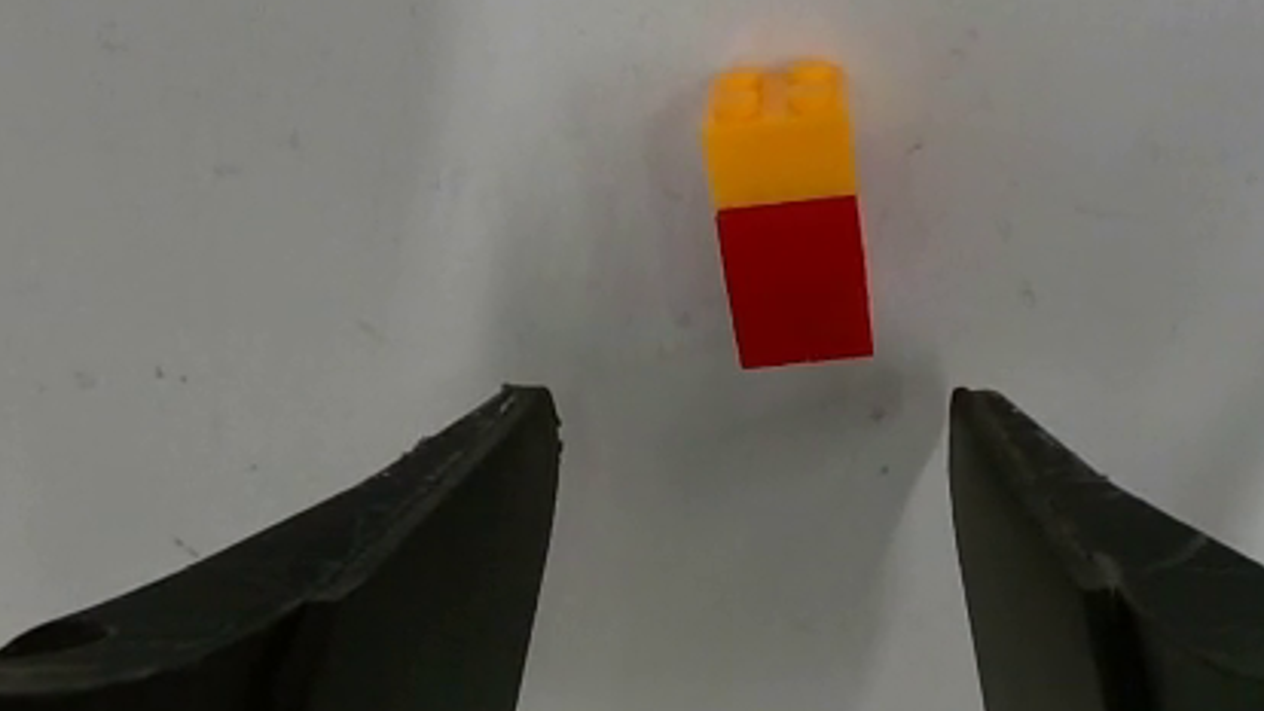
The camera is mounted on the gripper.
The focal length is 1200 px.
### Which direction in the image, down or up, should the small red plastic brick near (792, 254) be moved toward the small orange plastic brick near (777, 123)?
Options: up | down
up

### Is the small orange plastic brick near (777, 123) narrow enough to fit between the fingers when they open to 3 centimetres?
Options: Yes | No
Yes

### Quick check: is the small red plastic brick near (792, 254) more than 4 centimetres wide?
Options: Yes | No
No

